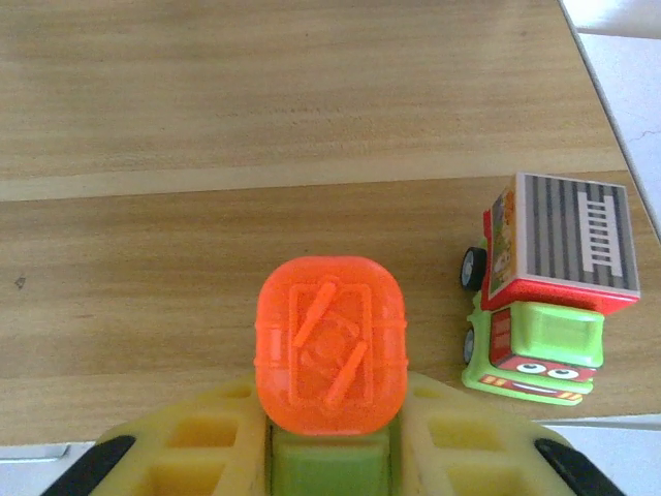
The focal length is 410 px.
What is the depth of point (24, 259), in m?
0.133
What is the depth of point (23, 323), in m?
0.124
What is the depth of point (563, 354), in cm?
8.9
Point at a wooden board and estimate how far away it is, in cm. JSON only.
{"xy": [129, 291], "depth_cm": 12.7}
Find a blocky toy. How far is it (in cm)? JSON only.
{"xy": [552, 268], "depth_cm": 9.1}
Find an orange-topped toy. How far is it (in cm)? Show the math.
Pixel: (332, 362)
Edges: (331, 256), (331, 434)
Apparent size = 434 - 256 = 178 px
True size: about 2.8 cm
Depth = focal length * true size / apparent size = 410 * 2.8 / 178 = 6.4 cm
